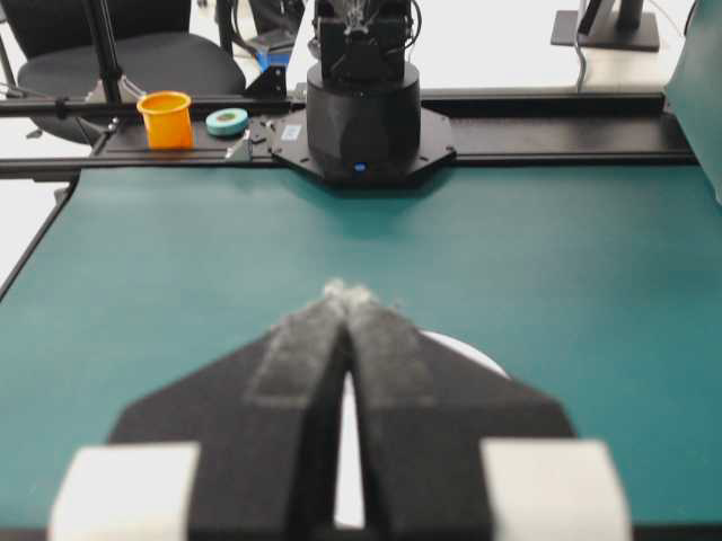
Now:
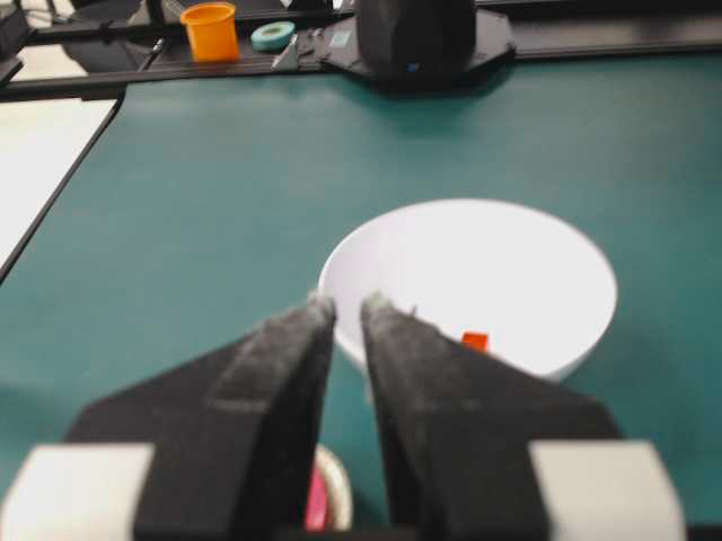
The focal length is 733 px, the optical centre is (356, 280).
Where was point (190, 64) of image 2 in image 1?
[144, 151]
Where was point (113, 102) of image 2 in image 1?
[66, 184]
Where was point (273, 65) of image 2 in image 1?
[226, 157]
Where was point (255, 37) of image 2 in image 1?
[210, 122]
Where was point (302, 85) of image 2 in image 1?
[254, 178]
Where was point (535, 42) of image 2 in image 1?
[472, 144]
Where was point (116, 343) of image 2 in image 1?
[66, 453]
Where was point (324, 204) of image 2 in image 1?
[271, 308]
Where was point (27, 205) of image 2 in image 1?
out of view
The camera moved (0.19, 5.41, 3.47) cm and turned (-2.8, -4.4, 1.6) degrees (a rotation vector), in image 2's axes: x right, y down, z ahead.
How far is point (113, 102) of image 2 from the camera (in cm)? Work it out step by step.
Same point in image 1: (66, 184)
Lens distortion: small
Corrected for the turn = (66, 184) rotated by (2.8, 4.4, -1.6) degrees = (124, 158)
Parallax in y = 158 − 102 = 56 px
Pixels from centre = 158 − 280 = -122 px
Depth = (focal length × move down − pixels from centre × move ahead) / parallax = (733 × 5.41 − (-122) × 3.47) / 56 = (3965.53 − (-423.34)) / 56 = 4388.87 / 56 = 78.4 cm
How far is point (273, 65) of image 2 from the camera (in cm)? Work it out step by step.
Same point in image 1: (226, 157)
Lens distortion: small
Corrected for the turn = (226, 157) rotated by (2.8, 4.4, -1.6) degrees = (279, 124)
Parallax in y = 124 − 65 = 59 px
Pixels from centre = 124 − 280 = -156 px
Depth = (focal length × move down − pixels from centre × move ahead) / parallax = (733 × 5.41 − (-156) × 3.47) / 59 = (3965.53 − (-541.32)) / 59 = 4506.85 / 59 = 76.4 cm
